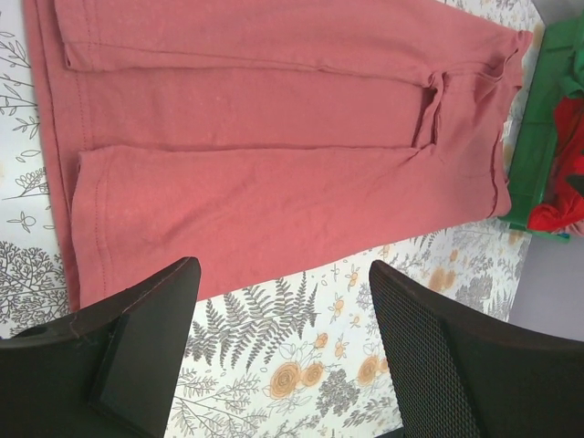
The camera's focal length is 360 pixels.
point <480, 350> distance from lens (centimetres) = 6.4
point-to-point distance point <300, 57>–point <46, 107> (centimetres) = 19.1
Euclidean distance point <213, 182> to point <480, 350> (centimetres) = 23.4
point <78, 220>-to-point <332, 118> depth gap (centimetres) = 11.9
camera-to-point <203, 311> distance (centimetres) = 29.3
direct distance point <203, 311>–point <332, 118> (centimetres) = 21.0
viewer distance to point <300, 57> (centimetres) = 29.7
